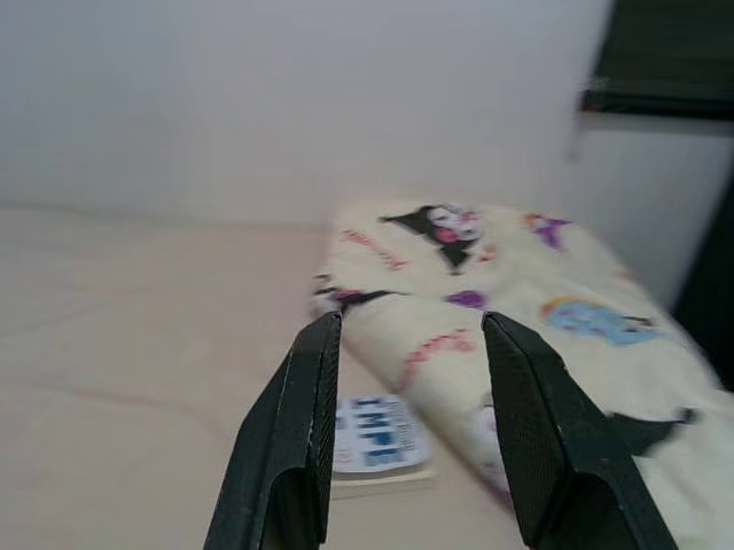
the spot at [451, 486] camera distance: 0.542 m
the spot at [266, 444] camera distance: 0.070 m
the spot at [120, 313] camera distance: 0.832 m
the spot at [124, 57] camera distance: 0.982 m
